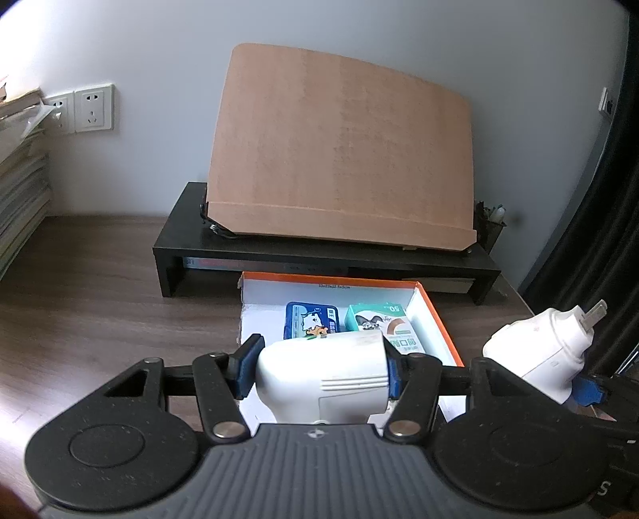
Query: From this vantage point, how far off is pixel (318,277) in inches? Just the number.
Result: 13.9
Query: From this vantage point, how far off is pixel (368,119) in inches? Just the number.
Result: 14.5
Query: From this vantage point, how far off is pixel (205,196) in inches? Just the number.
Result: 13.3
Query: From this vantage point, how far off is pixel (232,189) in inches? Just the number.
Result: 13.3
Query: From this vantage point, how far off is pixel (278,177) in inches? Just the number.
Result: 13.8
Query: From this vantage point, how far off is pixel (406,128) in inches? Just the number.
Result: 15.0
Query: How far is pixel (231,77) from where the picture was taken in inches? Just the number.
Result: 12.7
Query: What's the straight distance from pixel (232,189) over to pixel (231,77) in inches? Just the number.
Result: 6.3
